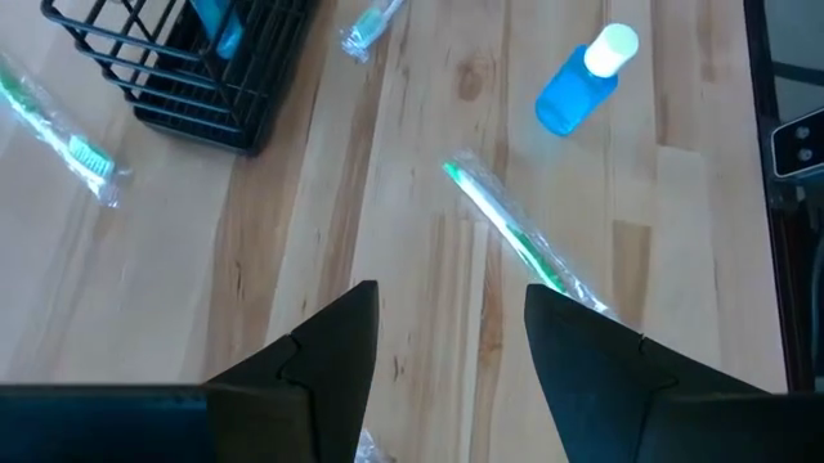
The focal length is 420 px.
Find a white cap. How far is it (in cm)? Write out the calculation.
Location: (613, 49)
Edges: (597, 37), (624, 63)
Size in pixels = √((624 - 597)² + (63 - 37)²) = 37 px
Actual size ≈ 2.1 cm
Depth = focal length × actual size / size in pixels = 420 × 2.1 / 37 = 23.8 cm
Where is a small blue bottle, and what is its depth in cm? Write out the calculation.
Location: (582, 85)
Edges: (548, 129), (628, 26)
Size in pixels = √((628 - 548)² + (129 - 26)²) = 130 px
Actual size ≈ 8.9 cm
Depth = focal length × actual size / size in pixels = 420 × 8.9 / 130 = 28.8 cm
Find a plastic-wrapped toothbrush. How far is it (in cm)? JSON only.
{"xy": [362, 34], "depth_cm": 30.1}
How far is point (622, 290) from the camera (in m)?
0.29
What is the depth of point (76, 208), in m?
0.25
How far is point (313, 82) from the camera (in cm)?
29.8
